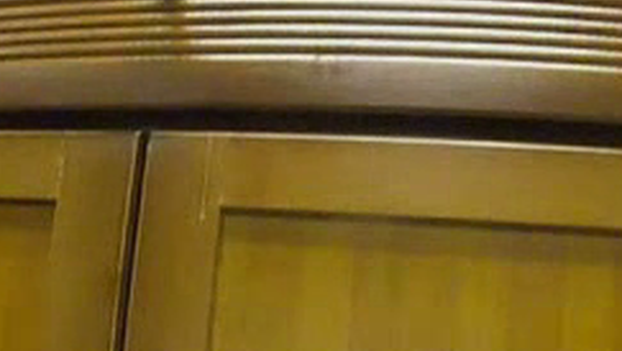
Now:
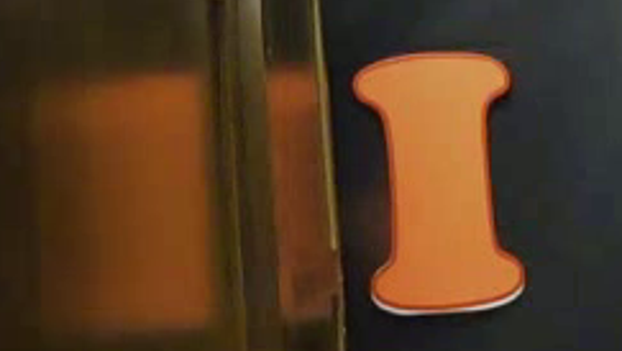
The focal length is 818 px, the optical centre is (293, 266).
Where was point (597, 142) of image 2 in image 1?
out of view
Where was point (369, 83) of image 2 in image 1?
hidden
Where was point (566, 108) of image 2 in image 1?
out of view
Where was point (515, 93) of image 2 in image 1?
out of view
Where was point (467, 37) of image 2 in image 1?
out of view
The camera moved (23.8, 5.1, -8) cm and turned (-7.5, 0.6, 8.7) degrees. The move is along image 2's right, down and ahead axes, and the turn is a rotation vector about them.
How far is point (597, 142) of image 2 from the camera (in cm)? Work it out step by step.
Same point in image 1: out of view, so can't triangulate
Depth ≈ 87.2 cm
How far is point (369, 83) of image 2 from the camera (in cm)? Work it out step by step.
Same point in image 1: hidden, so can't triangulate
Depth ≈ 89.8 cm
